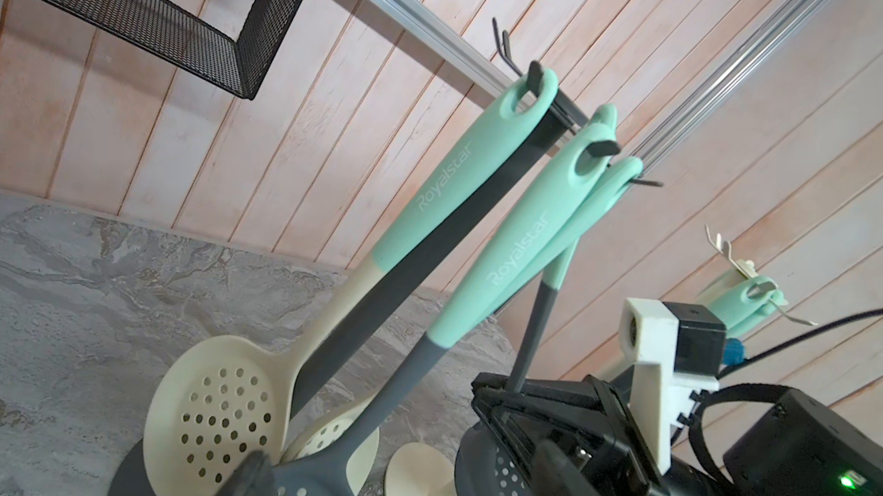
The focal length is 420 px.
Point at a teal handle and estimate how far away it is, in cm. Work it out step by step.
Pixel: (492, 138)
Endpoints: (376, 263), (553, 72)
Size in the image = sqrt((553 - 376)**2 + (263 - 72)**2) = 260 px
True size ~ 11.0 cm
Distance from the camera = focal length * true size / size in the image = 420 * 11.0 / 260 = 17.8 cm
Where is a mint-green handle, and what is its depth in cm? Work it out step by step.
Pixel: (568, 177)
Endpoints: (436, 343), (609, 126)
Size in the image = sqrt((609 - 436)**2 + (343 - 126)**2) = 278 px
True size ~ 11.0 cm
Distance from the camera = focal length * true size / size in the image = 420 * 11.0 / 278 = 16.6 cm
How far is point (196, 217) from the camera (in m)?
0.568
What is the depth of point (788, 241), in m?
0.666
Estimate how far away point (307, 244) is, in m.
0.674
